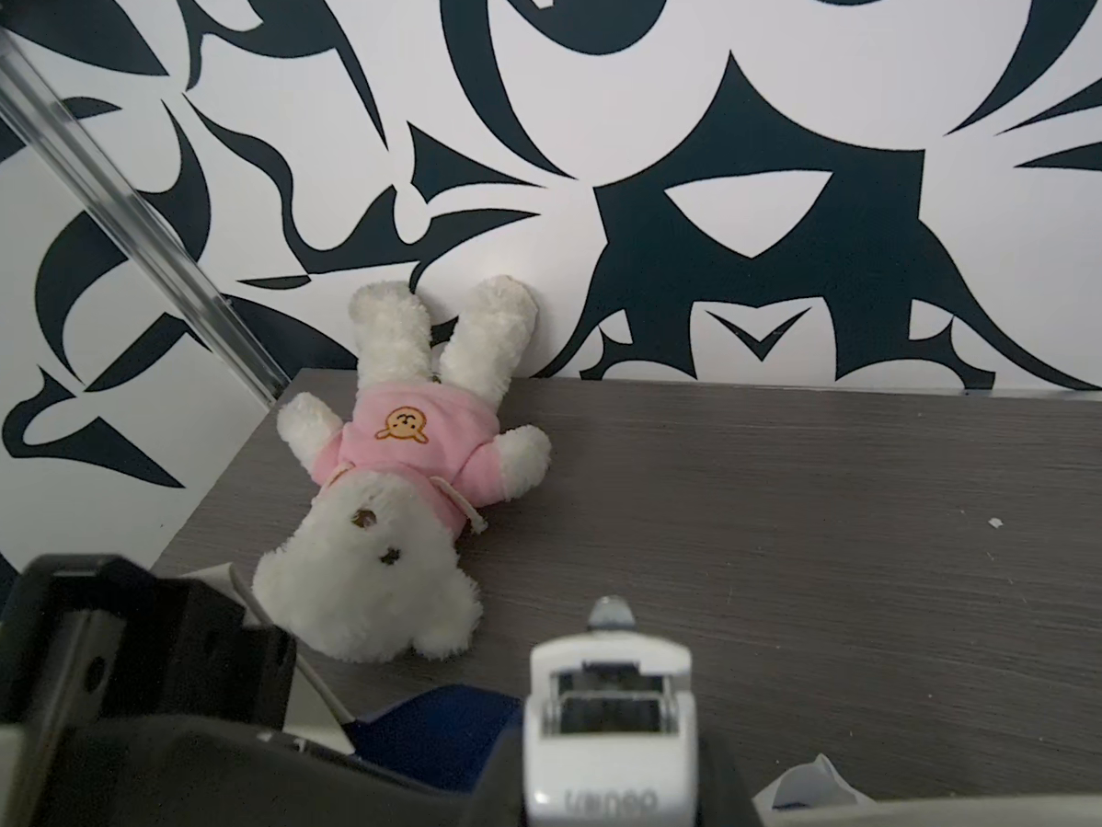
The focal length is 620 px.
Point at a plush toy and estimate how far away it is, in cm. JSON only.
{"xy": [363, 584], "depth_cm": 40.3}
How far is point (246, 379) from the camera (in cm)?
73.7
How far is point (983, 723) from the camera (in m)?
0.341
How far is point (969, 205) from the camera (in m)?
0.399
